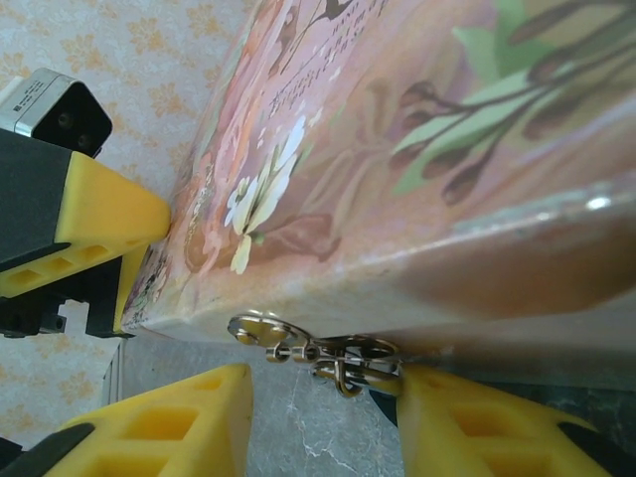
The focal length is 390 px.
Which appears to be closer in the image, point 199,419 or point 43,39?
point 199,419

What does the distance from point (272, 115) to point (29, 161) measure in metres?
0.096

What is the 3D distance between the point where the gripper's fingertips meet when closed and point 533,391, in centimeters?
5.7

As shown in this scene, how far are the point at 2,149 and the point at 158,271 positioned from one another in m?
0.069

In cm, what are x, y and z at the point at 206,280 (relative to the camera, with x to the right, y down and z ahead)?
(-2.7, 1.1, 9.1)

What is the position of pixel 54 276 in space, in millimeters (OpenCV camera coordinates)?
(-99, 15, 142)

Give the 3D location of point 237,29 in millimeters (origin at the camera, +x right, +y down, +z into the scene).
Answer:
(-143, -346, 647)

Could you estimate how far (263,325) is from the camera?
7.6 cm

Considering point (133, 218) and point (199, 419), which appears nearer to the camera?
point (199, 419)

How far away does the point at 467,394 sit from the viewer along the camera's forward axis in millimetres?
74

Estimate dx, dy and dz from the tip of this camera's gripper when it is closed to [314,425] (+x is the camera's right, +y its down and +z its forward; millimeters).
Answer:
(-4, 48, 76)

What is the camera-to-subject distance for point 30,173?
132 mm

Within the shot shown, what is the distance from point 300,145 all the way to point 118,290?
19.2cm

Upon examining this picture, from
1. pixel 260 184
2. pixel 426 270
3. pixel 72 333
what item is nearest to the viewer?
pixel 426 270

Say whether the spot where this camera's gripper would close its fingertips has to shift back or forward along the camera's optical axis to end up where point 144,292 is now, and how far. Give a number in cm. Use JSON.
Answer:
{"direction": "forward", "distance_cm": 5.0}

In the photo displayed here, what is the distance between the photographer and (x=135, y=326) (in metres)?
0.139

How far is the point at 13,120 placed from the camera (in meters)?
0.186

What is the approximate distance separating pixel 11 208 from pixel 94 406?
64.4 cm

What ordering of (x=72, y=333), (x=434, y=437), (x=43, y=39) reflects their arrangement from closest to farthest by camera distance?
1. (x=434, y=437)
2. (x=43, y=39)
3. (x=72, y=333)

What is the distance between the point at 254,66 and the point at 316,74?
0.065 m

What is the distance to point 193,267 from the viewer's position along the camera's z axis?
104 millimetres

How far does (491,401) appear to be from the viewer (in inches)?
2.82

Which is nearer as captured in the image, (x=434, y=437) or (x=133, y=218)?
(x=434, y=437)

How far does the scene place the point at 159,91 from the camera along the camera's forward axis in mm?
614

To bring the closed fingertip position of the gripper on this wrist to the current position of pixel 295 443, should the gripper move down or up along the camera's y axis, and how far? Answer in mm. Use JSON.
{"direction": "down", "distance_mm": 60}

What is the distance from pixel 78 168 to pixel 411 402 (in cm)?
13.1

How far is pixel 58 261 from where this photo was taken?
0.457 feet
